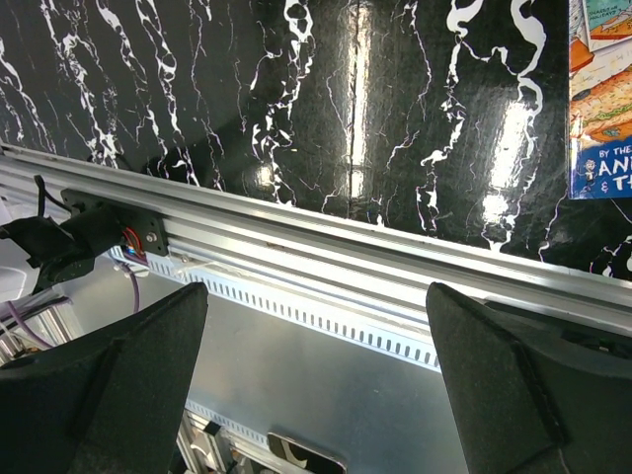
The forward distance from the fingertips along the approach axis to the blue cartoon cover near <599, 58> is 145 millimeters.
For alignment with the blue cartoon cover near <599, 58>, the direction of travel is right.
